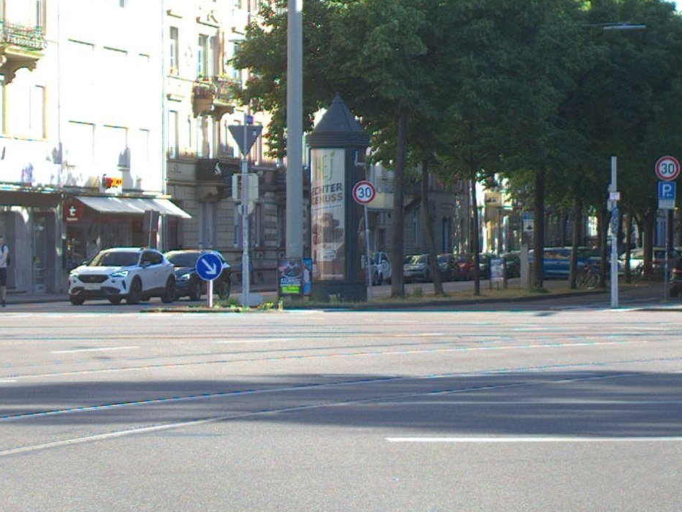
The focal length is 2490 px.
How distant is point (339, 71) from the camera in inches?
2751

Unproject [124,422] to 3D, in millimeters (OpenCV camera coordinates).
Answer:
(-1575, 1208, 18171)

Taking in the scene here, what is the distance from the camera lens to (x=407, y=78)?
6752cm

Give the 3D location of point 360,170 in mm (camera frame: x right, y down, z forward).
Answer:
(509, -2210, 65062)

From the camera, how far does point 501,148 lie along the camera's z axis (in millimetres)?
79895

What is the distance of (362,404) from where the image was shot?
19873mm

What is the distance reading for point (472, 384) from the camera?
22573 mm

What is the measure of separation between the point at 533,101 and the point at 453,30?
9.63 ft

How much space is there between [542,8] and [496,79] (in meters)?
3.65

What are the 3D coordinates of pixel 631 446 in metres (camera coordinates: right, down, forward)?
(1.95, 1.27, 16.77)

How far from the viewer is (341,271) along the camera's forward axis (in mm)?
65281

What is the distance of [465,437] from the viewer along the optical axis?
1728cm

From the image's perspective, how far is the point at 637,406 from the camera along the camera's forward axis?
20.0 meters

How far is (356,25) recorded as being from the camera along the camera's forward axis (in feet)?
219
